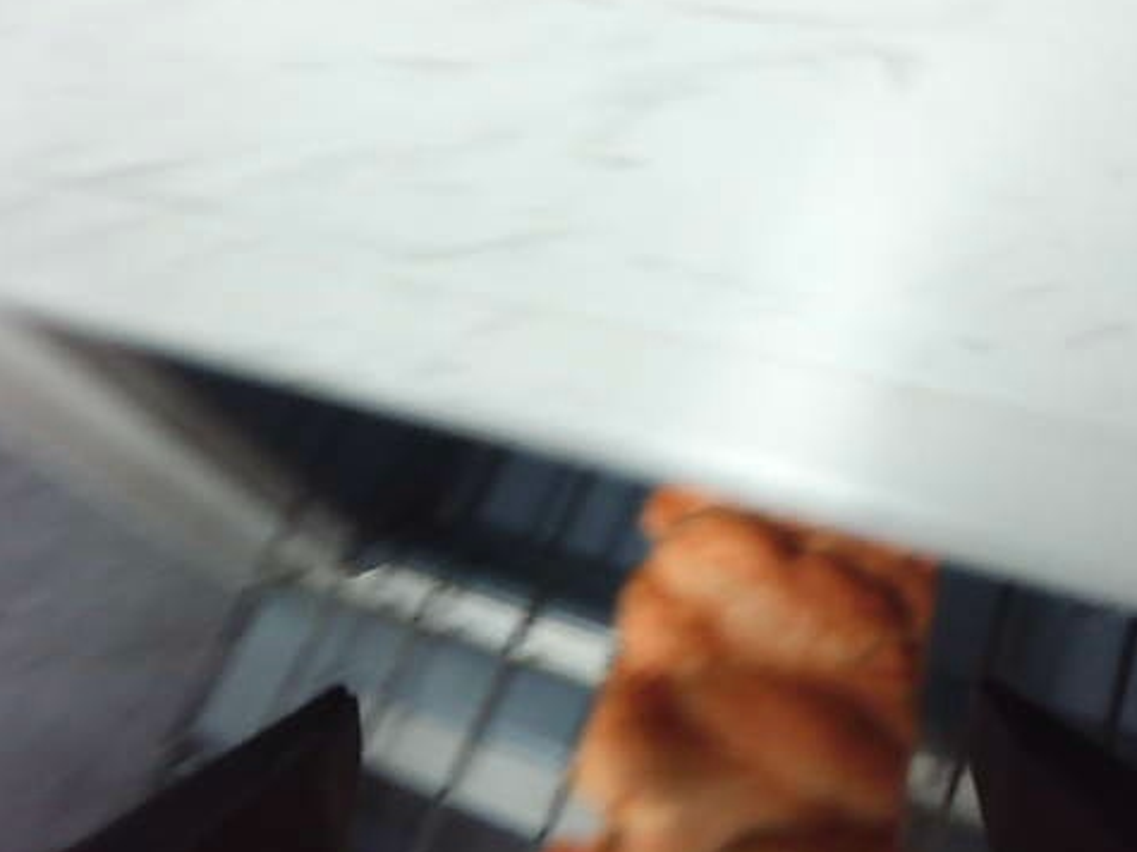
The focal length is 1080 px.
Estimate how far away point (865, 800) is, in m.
0.162
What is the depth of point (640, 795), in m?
0.163
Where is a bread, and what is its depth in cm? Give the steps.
Pixel: (750, 762)
Edges: (580, 743), (900, 834)
Apparent span = sqrt((900 - 580)^2 + (834 - 743)^2) = 333 px
True span: about 5.1 cm
Distance = focal length * true span / apparent span = 1080 * 5.1 / 333 = 16.5 cm
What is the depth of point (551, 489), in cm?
30.4
